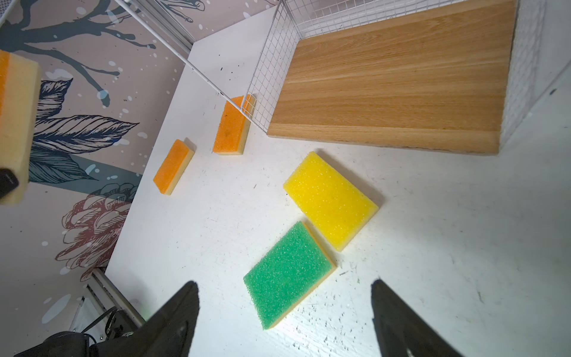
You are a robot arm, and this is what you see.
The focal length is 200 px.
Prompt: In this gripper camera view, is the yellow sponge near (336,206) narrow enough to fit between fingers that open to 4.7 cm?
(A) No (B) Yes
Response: A

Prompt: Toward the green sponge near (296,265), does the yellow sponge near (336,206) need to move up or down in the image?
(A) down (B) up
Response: A

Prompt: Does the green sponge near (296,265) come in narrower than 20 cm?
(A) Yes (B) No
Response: A

